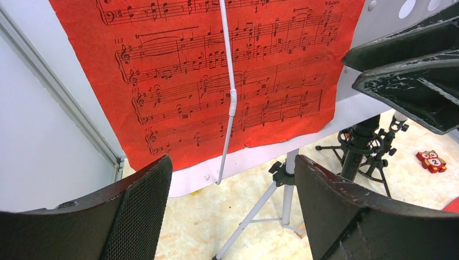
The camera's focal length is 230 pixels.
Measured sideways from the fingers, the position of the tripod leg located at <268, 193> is 6.8 cm to the right.
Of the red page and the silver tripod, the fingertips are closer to the red page.
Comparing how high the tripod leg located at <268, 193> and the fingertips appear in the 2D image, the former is lower.
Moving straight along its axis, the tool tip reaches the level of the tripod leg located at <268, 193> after 11.7 cm.
